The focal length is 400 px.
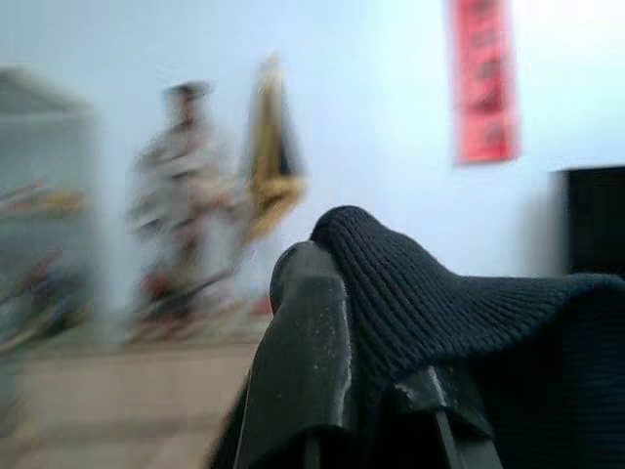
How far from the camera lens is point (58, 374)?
2.679ft

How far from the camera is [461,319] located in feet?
0.20

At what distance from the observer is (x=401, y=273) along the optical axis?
6.9 centimetres

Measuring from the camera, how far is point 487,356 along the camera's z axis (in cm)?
6.1

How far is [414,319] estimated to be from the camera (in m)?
0.06

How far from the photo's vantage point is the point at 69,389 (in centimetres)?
81.6

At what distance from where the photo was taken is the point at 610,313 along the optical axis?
0.241 ft

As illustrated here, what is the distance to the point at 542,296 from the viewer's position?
64 millimetres

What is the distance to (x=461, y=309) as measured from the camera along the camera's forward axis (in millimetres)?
64
